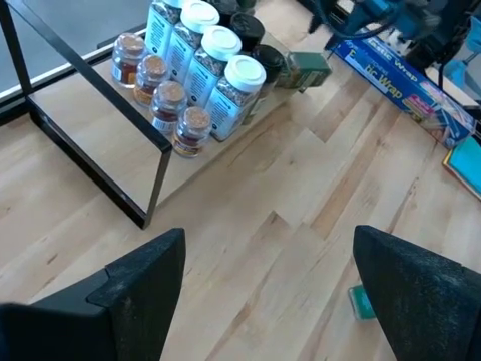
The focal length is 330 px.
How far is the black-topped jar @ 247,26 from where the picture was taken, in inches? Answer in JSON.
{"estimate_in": 15.3}
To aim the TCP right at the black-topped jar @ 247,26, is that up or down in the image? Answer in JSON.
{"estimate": "up"}
